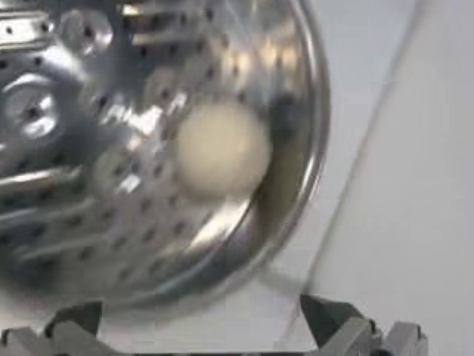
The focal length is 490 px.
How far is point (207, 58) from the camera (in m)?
0.392
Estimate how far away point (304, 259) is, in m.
0.584
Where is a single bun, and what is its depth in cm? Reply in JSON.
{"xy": [223, 148], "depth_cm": 34.1}
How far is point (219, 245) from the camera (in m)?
0.365
